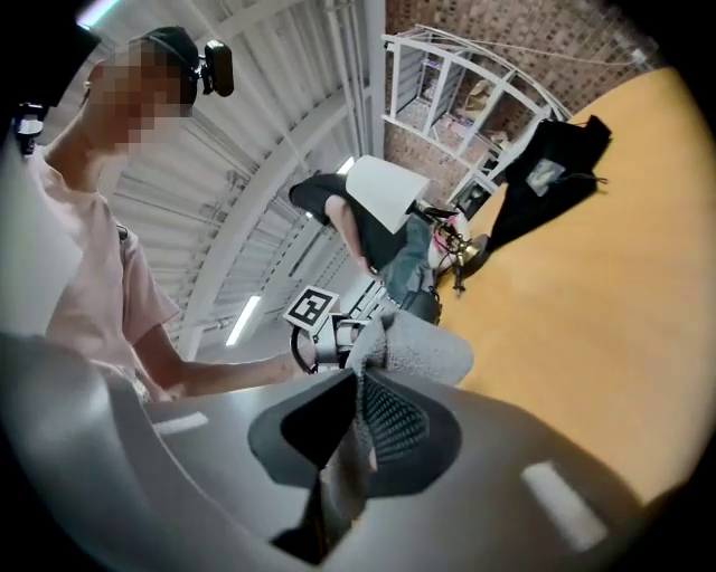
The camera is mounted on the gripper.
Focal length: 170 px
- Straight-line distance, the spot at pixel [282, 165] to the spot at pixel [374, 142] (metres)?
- about 2.21 m
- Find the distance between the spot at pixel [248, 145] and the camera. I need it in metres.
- about 1.43 m
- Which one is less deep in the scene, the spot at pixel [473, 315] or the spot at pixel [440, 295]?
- the spot at pixel [473, 315]
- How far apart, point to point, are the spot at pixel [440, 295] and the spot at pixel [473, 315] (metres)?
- about 0.21 m
